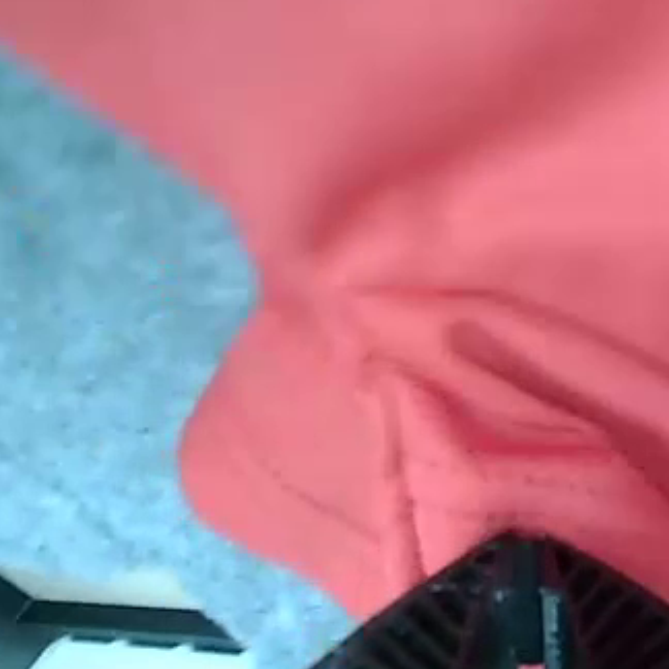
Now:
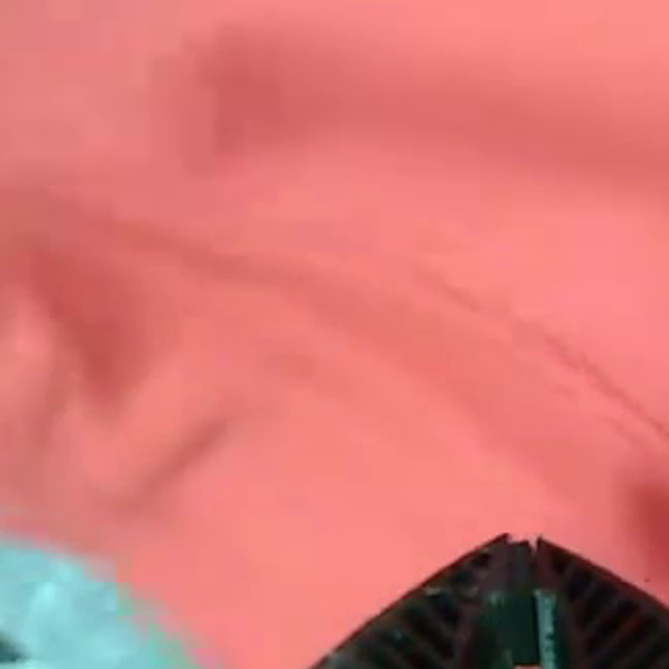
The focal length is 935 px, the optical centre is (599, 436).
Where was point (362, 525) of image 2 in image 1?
hidden
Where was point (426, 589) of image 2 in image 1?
on the gripper
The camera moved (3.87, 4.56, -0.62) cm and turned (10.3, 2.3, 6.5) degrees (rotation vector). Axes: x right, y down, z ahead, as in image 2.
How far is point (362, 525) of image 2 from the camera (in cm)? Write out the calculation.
Same point in image 1: hidden, so can't triangulate
Depth by eye ≈ 15.1 cm
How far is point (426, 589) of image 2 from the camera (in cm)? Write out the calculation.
Same point in image 1: it moves with the camera, so can't triangulate
Depth by eye ≈ 11.7 cm
